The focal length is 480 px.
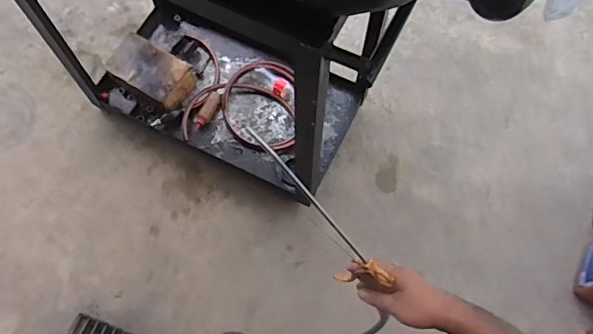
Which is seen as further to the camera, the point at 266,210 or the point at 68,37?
the point at 68,37

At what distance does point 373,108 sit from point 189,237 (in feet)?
2.600

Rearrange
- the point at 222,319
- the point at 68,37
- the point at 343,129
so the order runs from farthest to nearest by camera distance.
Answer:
1. the point at 68,37
2. the point at 343,129
3. the point at 222,319

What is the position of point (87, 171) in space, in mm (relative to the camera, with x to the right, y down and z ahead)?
(-718, 24, 1682)

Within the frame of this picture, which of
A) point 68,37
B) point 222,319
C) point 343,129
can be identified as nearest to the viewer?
point 222,319

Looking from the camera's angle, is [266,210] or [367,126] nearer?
[266,210]

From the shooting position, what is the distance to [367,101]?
1.755m

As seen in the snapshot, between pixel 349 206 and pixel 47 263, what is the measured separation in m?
1.025

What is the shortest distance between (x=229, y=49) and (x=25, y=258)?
0.966 m

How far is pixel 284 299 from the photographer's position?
1539 millimetres

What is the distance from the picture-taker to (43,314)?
152.6 centimetres

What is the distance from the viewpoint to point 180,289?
1.545m

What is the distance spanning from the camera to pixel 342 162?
1711mm

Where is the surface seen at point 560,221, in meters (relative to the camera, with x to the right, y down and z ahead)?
(0.955, 0.202, 1.712)

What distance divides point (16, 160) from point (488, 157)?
1.688 m

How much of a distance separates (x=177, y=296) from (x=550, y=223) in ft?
4.381

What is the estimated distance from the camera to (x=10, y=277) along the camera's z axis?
1.516 metres

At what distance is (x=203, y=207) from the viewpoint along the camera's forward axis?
5.240 ft

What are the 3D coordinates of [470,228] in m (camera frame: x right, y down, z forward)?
(0.611, 0.220, 1.668)

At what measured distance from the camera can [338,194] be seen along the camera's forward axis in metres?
1.733

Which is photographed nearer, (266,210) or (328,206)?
(266,210)

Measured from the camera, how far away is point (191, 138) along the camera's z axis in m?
1.637

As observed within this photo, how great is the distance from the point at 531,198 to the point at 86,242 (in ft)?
5.158
